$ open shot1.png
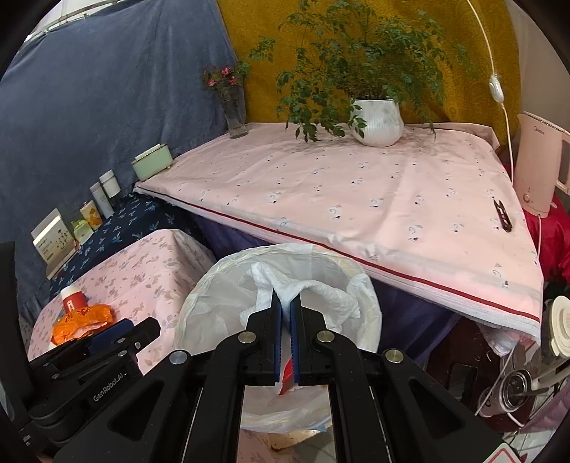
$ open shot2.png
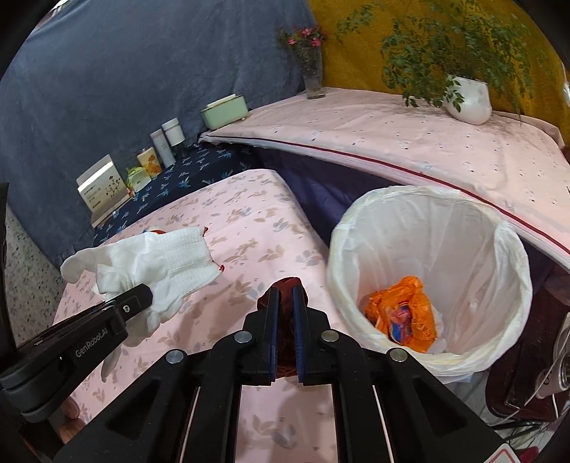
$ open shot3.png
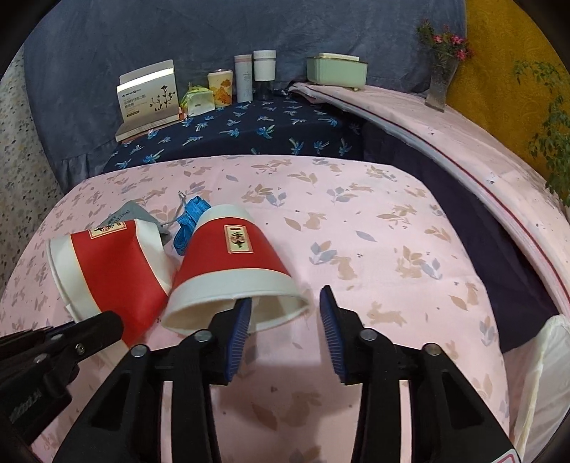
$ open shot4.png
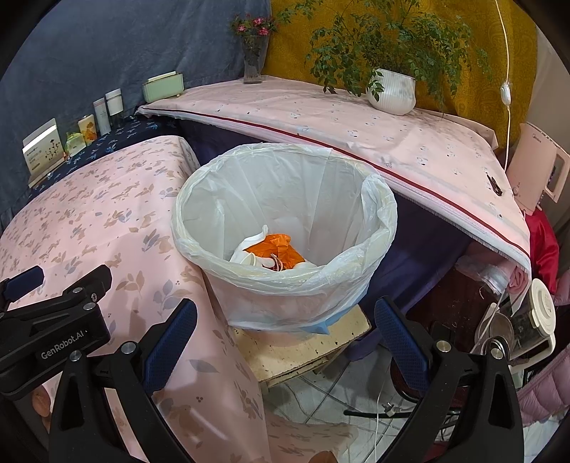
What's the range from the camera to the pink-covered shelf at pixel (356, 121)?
0.40 m.
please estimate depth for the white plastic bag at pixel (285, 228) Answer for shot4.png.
0.42 m.
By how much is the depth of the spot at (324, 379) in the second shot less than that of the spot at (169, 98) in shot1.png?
0.78 m.
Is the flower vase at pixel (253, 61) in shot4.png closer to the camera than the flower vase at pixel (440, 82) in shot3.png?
Nope.
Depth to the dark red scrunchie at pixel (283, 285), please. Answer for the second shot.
0.12 m.
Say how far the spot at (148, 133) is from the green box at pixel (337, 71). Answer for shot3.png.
0.61 m.
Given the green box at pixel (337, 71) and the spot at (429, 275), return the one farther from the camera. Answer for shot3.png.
The green box at pixel (337, 71).
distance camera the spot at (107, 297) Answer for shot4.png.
0.15 m.
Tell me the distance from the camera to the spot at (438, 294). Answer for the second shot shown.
0.33 m.
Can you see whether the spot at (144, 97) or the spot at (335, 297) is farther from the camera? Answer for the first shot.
The spot at (144, 97).
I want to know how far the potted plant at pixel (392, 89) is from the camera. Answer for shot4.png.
0.47 m.
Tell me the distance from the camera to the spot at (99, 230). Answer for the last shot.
0.21 m.
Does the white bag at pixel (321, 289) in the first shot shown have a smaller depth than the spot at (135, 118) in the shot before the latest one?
Yep.
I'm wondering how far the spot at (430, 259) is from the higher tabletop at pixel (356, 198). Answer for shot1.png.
0.17 m.
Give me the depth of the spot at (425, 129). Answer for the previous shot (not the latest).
0.32 m.
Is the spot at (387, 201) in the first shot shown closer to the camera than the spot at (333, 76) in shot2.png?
Yep.
